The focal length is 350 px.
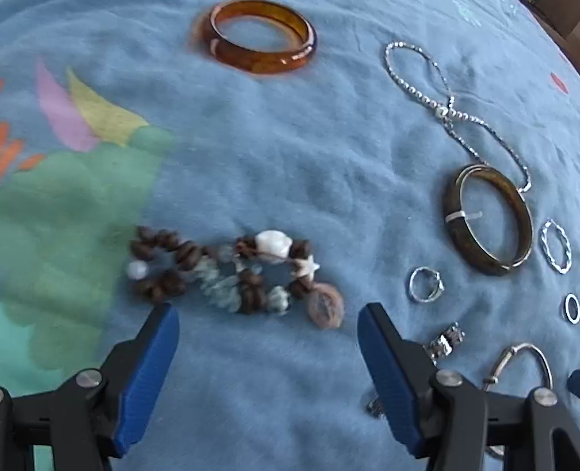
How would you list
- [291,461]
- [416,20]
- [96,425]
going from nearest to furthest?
[96,425], [291,461], [416,20]

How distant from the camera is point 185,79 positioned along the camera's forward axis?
173 millimetres

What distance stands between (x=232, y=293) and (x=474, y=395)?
0.097 meters

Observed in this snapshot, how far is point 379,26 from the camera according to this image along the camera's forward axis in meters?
0.252

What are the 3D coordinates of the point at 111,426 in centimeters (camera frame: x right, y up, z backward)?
(-3.7, -4.2, -6.1)

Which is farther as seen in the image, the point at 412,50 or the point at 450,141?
the point at 412,50

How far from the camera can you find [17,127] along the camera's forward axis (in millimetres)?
136

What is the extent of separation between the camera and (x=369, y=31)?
0.243 meters

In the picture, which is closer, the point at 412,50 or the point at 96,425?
the point at 96,425

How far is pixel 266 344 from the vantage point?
13.7 cm

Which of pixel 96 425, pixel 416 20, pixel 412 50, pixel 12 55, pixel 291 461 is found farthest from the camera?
pixel 416 20

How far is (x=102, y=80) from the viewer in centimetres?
15.9

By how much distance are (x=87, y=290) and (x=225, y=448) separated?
81 millimetres

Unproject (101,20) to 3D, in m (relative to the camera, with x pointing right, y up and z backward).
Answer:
(-0.121, 0.139, -0.174)

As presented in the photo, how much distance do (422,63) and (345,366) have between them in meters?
0.234

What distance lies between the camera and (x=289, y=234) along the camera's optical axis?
15.5 centimetres

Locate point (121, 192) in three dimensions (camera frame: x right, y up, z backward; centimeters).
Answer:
(-7.3, 1.8, -14.0)

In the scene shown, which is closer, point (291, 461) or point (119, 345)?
point (119, 345)

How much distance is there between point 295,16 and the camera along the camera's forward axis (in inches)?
8.40

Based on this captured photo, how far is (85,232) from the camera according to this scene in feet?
0.426

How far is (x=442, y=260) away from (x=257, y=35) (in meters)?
0.180

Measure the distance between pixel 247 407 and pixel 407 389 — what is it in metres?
0.072
